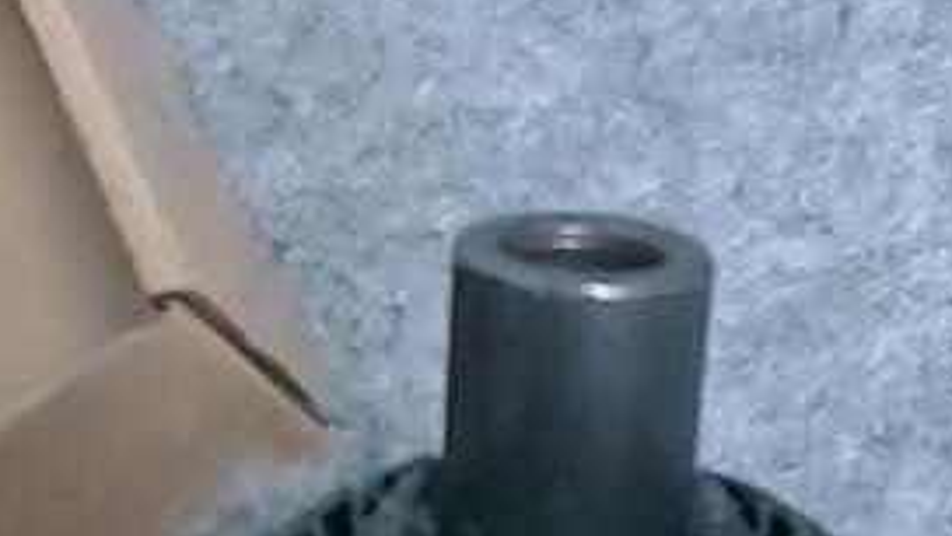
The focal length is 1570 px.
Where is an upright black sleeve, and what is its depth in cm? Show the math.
Location: (579, 415)
Edge pixels: (442, 474), (693, 491)
Apparent size = sqrt((693 - 442)**2 + (491 - 474)**2) = 252 px
Real size ~ 1.8 cm
Depth = focal length * real size / apparent size = 1570 * 1.8 / 252 = 11.2 cm
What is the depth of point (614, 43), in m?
0.24
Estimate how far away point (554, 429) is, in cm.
10.8
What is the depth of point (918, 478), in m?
0.20
